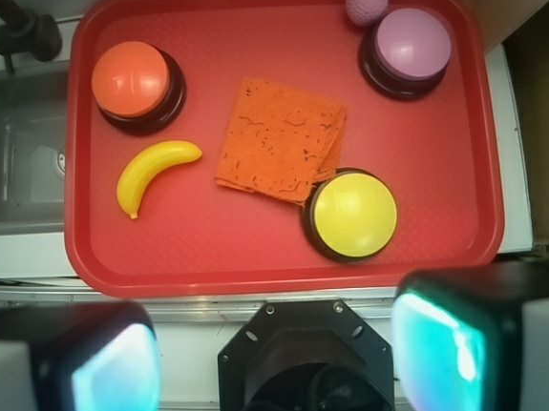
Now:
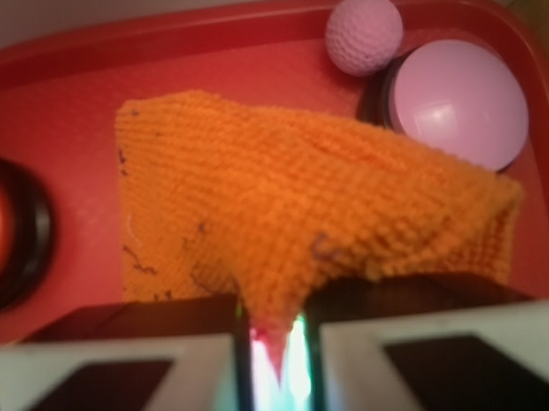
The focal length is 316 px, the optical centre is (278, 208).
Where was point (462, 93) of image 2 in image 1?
[413, 35]
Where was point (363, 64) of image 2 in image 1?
[364, 17]
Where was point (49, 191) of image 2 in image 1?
[182, 74]
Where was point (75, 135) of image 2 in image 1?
[200, 45]
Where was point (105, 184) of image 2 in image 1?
[215, 73]
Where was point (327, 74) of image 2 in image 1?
[344, 25]
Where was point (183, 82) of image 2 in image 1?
[263, 22]
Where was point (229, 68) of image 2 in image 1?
[289, 16]
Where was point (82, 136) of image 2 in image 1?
[203, 46]
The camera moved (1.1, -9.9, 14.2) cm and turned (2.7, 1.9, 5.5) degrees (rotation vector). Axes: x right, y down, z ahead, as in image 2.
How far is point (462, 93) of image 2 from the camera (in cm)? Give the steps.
Match in image 1: (413, 35)
Lens distortion: too large to triangulate
Estimated depth ~ 14.2 cm
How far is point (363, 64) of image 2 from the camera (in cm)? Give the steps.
Match in image 1: (364, 17)
Lens distortion: too large to triangulate
Estimated depth ~ 15.6 cm
